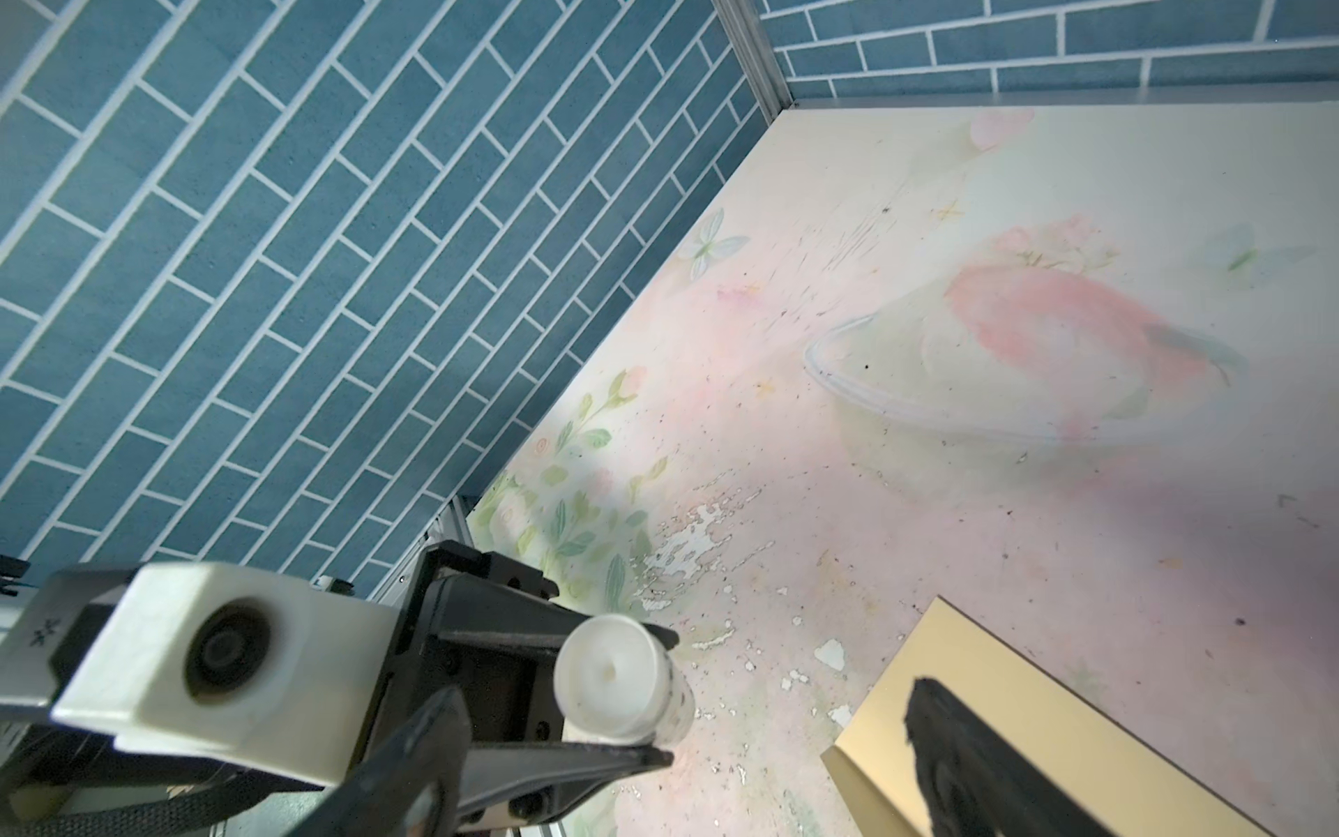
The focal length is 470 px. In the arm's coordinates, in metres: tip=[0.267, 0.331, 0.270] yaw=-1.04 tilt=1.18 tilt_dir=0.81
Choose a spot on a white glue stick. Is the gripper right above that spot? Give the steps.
White glue stick: at (621, 687)
Where the gripper would land: (925, 768)
Offset right in the image ≈ -0.016 m
Offset up in the image ≈ 0.006 m
Image right, in the arm's axes = (cos(yaw), sin(yaw)) = (cos(-1.04), sin(-1.04)) = (0.506, -0.862)
Image up, in the arm's axes = (-sin(yaw), cos(yaw)) = (0.862, 0.506)
Move = offset right × image right + offset up × image up = -0.016 × (0.506, -0.862) + 0.006 × (0.862, 0.506) = (-0.003, 0.017) m
New position = tip + move = (0.267, 0.331) + (-0.003, 0.017) = (0.264, 0.348) m
Length of the move = √((-0.003)² + 0.017²) = 0.017 m
Lined up (within 0.02 m)? 0.017 < 0.02, so yes
